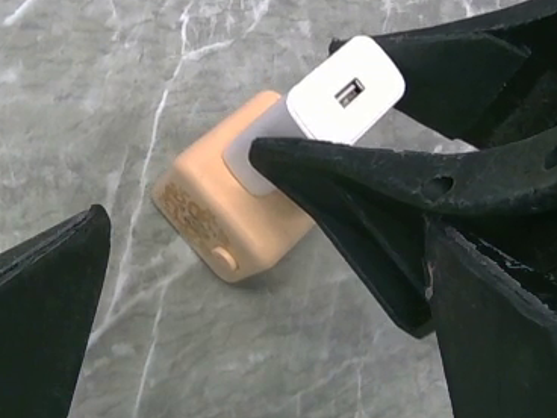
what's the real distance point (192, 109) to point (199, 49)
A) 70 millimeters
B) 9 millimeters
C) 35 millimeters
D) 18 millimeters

C

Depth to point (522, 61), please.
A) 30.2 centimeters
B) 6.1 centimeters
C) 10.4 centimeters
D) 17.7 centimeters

D

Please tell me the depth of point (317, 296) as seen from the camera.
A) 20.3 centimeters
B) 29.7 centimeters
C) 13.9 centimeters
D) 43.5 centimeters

B

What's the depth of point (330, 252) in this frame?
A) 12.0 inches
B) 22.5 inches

A

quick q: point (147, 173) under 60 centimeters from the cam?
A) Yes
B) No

A

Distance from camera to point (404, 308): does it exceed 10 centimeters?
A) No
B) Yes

B

